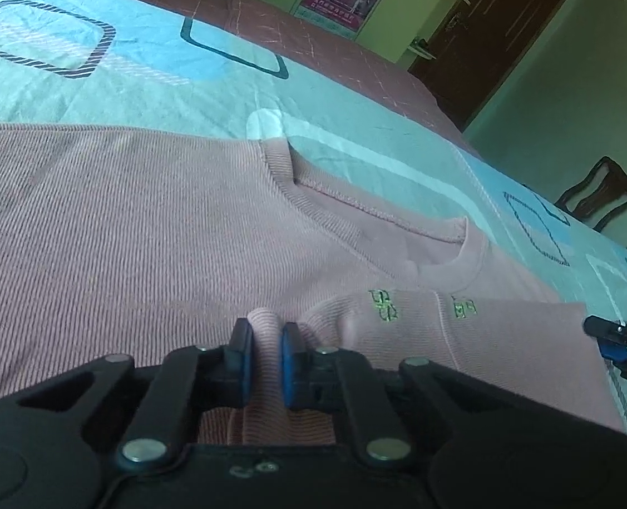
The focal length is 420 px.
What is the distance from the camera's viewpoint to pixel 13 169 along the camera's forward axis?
0.450ft

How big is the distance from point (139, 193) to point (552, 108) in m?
3.482

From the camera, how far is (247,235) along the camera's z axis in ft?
0.627

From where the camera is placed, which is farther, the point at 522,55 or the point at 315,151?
the point at 522,55

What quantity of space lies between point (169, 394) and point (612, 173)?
2.981 meters

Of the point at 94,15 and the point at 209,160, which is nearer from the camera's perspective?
the point at 209,160

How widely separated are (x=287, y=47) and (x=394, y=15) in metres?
1.409

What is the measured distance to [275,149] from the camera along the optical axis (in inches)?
9.58

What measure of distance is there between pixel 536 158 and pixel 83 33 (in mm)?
3308

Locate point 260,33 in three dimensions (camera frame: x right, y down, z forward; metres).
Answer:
(-0.159, -0.712, 1.191)

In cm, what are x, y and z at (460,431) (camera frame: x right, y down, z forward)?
(2.7, 3.1, 6.6)

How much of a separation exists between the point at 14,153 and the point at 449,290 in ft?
0.850

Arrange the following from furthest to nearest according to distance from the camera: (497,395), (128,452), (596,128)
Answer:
(596,128) > (497,395) > (128,452)

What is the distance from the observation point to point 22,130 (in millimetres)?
151

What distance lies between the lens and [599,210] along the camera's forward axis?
2.255 meters

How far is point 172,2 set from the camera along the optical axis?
118.5 centimetres

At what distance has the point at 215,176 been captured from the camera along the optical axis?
0.207 m

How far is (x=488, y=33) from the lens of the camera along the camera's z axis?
2.806 m

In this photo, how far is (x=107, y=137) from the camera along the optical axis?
0.590 ft

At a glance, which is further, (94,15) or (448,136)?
(448,136)

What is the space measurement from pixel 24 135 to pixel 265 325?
0.456 feet

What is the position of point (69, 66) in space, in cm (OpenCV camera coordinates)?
(-14.8, -11.6, 20.4)

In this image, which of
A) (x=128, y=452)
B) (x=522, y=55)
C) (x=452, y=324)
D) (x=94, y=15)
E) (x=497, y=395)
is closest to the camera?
(x=128, y=452)
